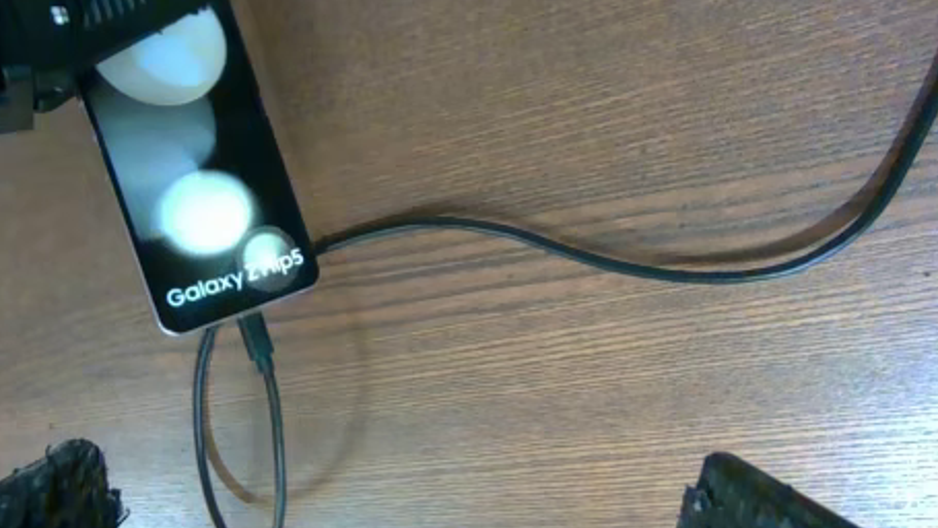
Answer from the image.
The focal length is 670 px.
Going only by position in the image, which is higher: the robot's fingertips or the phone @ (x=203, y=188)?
the phone @ (x=203, y=188)
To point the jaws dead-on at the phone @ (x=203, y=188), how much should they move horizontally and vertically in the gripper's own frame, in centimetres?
8.4 to the left, then 2.5 down
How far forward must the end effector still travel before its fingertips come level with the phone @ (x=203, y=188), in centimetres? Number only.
18.4
